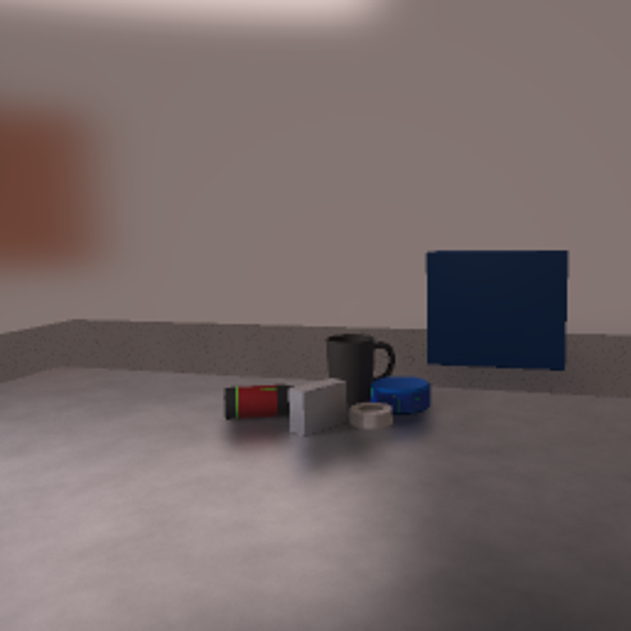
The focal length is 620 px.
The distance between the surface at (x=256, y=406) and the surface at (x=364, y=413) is 14.7cm.
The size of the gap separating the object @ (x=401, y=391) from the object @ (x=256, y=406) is 8.4cm.
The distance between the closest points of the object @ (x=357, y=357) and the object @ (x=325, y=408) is 7.0cm.
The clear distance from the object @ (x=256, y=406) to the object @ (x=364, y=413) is 5.7cm.
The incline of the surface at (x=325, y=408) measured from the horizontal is 90 deg.
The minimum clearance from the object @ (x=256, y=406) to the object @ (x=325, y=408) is 2.7cm.
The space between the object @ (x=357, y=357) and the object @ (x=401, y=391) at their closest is 1.2cm.
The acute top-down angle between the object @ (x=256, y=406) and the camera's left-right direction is 4 deg.
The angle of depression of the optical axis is 8 deg.
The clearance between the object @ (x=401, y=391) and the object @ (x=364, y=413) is 1.2cm.
